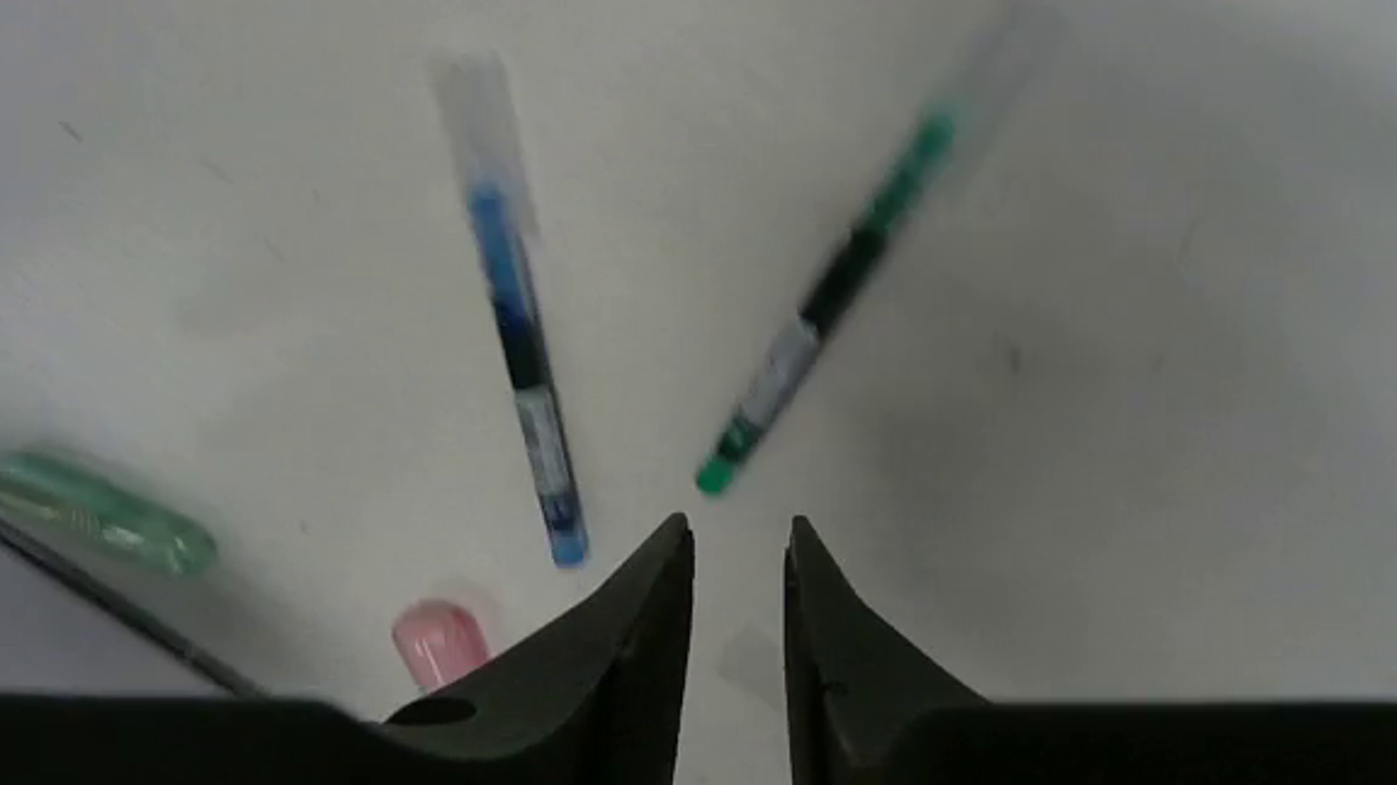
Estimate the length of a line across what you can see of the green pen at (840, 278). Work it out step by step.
Actual span ≈ 13.5 cm
Opposite edges: (697, 472), (1037, 13)
Span in pixels = √((1037 - 697)² + (472 - 13)²) = 571 px
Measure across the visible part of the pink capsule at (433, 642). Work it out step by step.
Actual span ≈ 2.6 cm
Opposite edges: (404, 657), (474, 622)
Span in pixels = √((474 - 404)² + (657 - 622)²) = 78 px
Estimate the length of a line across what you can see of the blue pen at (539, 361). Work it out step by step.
Actual span ≈ 13.9 cm
Opposite edges: (463, 56), (587, 553)
Span in pixels = √((587 - 463)² + (553 - 56)²) = 512 px
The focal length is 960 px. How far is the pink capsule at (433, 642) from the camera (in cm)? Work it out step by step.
Distance = focal length × actual span / span in pixels = 960 × 2.6 / 78 = 32.0 cm
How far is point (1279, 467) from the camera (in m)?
0.21
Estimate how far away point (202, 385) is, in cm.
29.8
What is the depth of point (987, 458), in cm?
23.2
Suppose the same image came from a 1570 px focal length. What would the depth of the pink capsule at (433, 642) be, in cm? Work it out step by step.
Distance = focal length × actual span / span in pixels = 1570 × 2.6 / 78 = 52.3 cm
